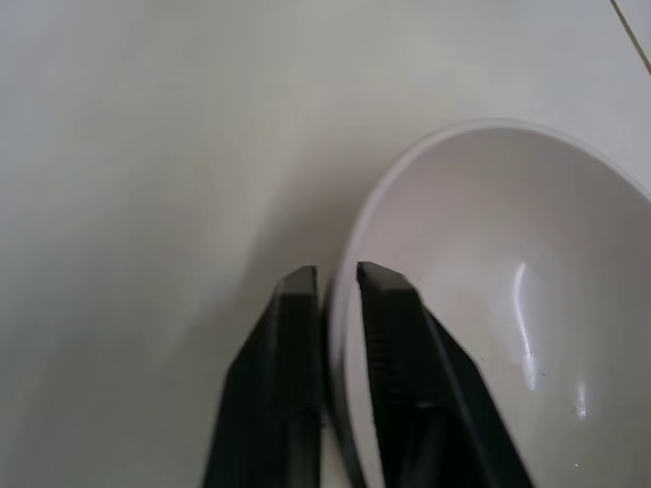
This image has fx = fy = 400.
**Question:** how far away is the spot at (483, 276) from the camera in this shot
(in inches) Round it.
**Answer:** 5

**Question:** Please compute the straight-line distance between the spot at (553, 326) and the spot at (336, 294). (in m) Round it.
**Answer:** 0.10

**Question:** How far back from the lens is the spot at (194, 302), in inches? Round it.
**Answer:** 5

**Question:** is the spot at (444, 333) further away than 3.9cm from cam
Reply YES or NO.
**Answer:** YES

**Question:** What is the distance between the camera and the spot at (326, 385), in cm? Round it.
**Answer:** 7

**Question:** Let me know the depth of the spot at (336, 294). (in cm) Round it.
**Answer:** 8

